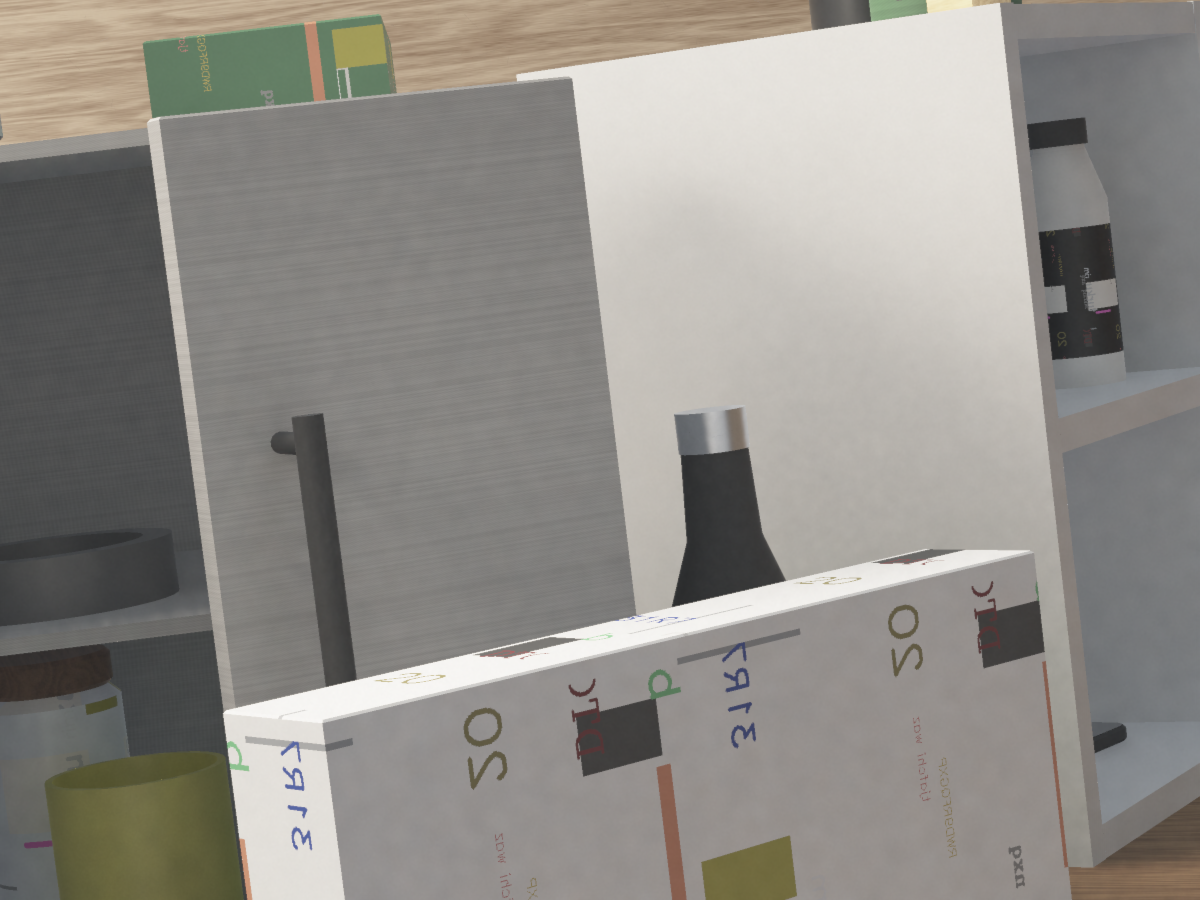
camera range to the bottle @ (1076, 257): 5.0 feet
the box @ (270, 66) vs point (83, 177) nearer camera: The box @ (270, 66)
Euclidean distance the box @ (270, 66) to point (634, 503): 1.2 feet
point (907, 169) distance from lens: 4.5 feet
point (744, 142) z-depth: 4.7 feet
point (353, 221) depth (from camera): 3.6 feet
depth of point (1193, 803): 4.9 feet
